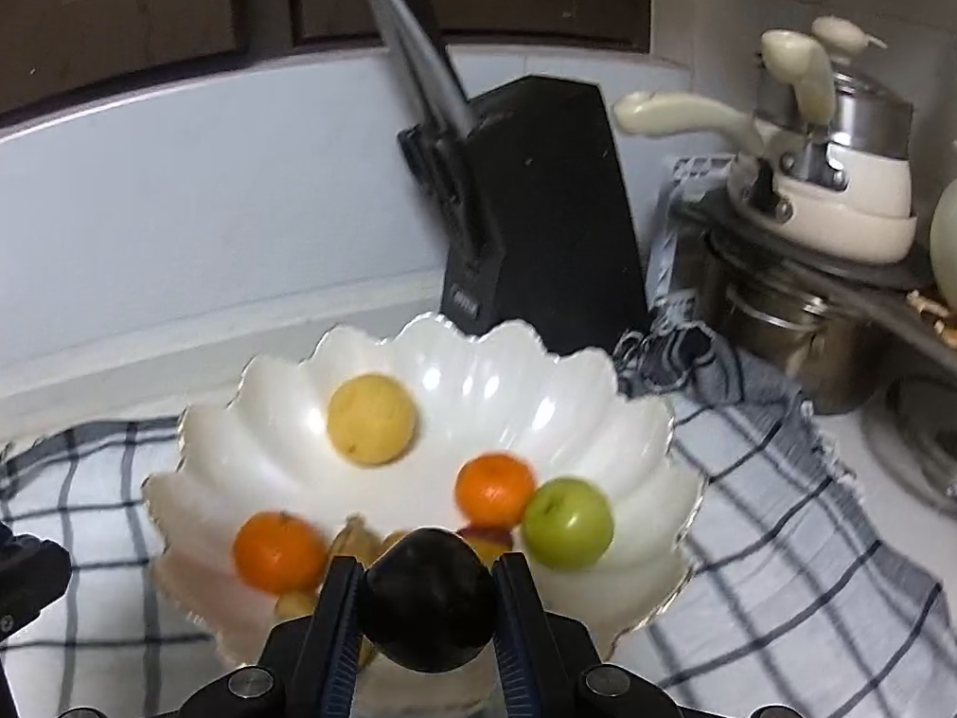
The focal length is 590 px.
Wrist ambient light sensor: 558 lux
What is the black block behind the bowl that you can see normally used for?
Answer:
Storing kitchen knives.
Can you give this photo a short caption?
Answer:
A gripper holds a dark round object over a scalloped white bowl of fruit on a kitchen counter.
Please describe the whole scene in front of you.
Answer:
A white bowl with a wavy rim sits on a checked cloth, with orange, yellow and green fruit inside it. Behind it stands a black knife block against a pale wall, and pots and pans with cream handles are stacked to the right. My gripper is holding a dark round object at the front.
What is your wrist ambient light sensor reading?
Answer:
558 lux.
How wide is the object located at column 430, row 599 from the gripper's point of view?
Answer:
2.8 cm.
